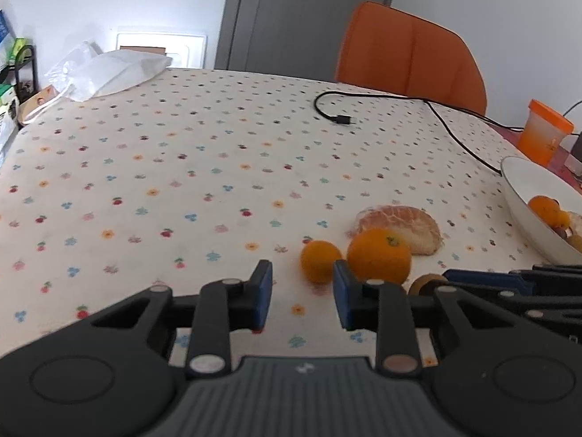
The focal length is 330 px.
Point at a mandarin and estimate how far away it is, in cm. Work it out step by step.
Pixel: (320, 260)
Edge pixels: (308, 281), (327, 242)
Span in the image = sqrt((327 - 308)**2 + (281 - 242)**2) = 43 px
True span ~ 2.5 cm
Depth = focal length * true span / span in the image = 330 * 2.5 / 43 = 19.2 cm
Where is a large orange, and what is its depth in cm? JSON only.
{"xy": [379, 255], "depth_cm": 17.8}
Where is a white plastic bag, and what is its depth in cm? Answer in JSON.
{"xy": [109, 71], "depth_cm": 30.2}
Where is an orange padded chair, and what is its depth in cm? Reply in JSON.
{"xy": [410, 58], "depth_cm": 79.4}
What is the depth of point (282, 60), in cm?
168.0
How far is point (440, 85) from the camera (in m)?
0.823
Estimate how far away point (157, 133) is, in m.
0.276
